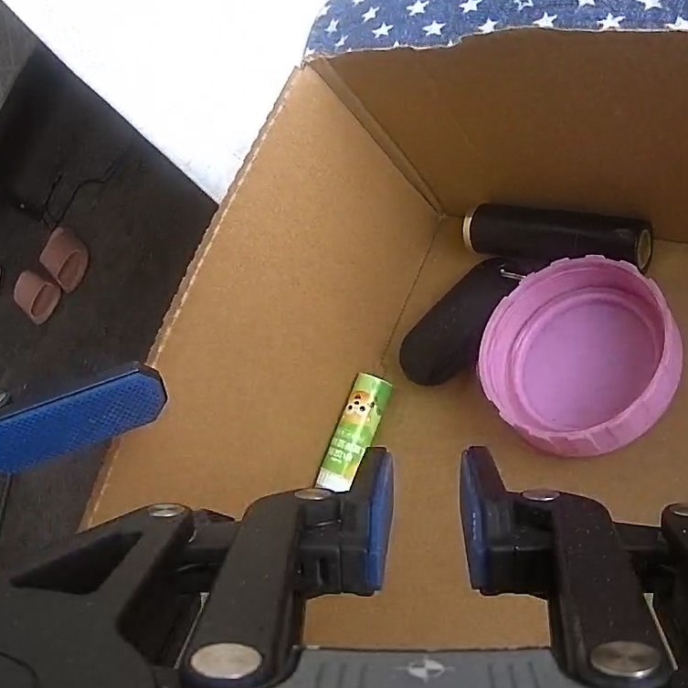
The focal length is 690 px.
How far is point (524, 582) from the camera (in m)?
0.095
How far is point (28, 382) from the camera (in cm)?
139.3
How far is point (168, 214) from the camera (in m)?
1.352
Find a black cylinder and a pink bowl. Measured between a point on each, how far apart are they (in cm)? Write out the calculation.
Black cylinder: at (511, 232), depth ≈ 27.9 cm
Pink bowl: at (581, 347), depth ≈ 25.3 cm
Difference in the image plane ≈ 5.1 cm
Depth difference = 27.9 - 25.3 = 2.6 cm
Total distance = √(difference in the image plane² + depth difference²) = √(5.1² + 2.6²) = 5.7 cm
